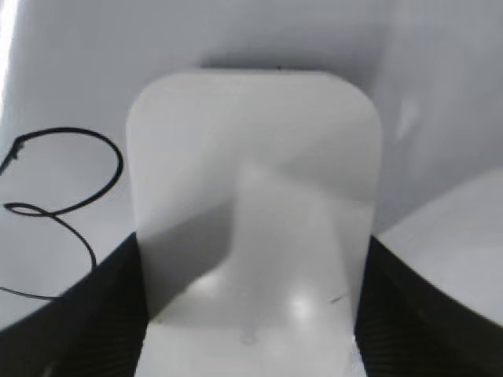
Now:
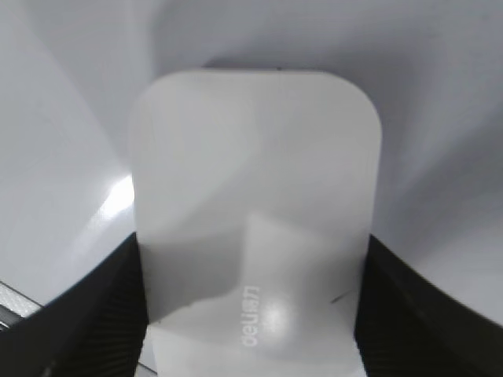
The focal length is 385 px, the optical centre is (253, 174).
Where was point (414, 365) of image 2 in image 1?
on the gripper
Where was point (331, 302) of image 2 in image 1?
moved
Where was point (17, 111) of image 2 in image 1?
out of view
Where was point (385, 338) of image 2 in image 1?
on the gripper
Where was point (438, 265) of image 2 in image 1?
[100, 257]
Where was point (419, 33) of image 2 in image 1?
out of view
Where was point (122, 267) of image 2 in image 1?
on the gripper
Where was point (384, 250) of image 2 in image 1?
on the gripper
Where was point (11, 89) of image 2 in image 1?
out of view
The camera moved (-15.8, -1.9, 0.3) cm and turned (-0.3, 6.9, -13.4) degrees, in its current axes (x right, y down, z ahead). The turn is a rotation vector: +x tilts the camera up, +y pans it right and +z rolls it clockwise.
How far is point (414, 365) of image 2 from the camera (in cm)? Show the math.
Match in image 1: it moves with the camera, so can't triangulate
Depth ≈ 7.8 cm
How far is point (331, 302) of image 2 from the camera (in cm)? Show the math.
Match in image 1: it moved, so can't triangulate
Depth ≈ 10.6 cm
